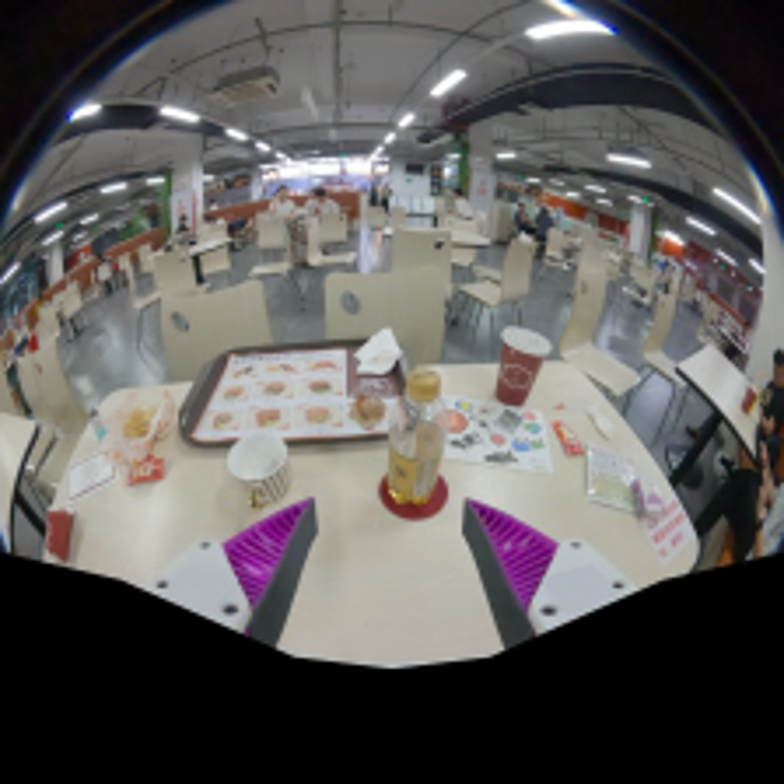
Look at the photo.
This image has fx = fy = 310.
Prompt: If the two objects were actually the same size, which would look bigger in the image, the red paper cup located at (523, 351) or the small bottle located at (418, 421)? Format: JSON
Response: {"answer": "the small bottle"}

Prompt: If the goal is to get the red paper cup farther from the photo's vertical midline, should I tap its right or left side? Format: JSON
Response: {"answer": "left"}

Prompt: If the image were mistakenly rotated 180 degrees, which side of centre would the red paper cup land on, left or right? Format: JSON
Response: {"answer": "left"}

Prompt: From which side should air be blown at the tray located at (201, 390) to move it away from the photo's middle, right or left? Format: JSON
Response: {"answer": "right"}

